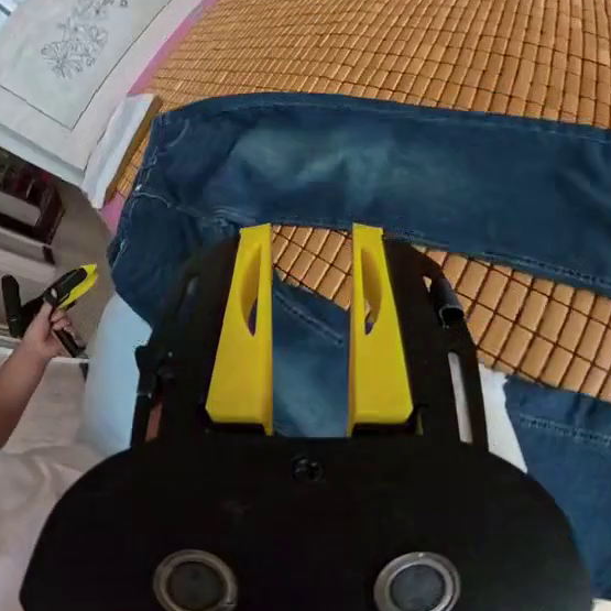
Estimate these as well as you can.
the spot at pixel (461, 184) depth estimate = 24 cm
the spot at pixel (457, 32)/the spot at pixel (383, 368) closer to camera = the spot at pixel (383, 368)
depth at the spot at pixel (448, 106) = 26 cm
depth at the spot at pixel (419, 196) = 25 cm
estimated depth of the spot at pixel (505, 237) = 22 cm
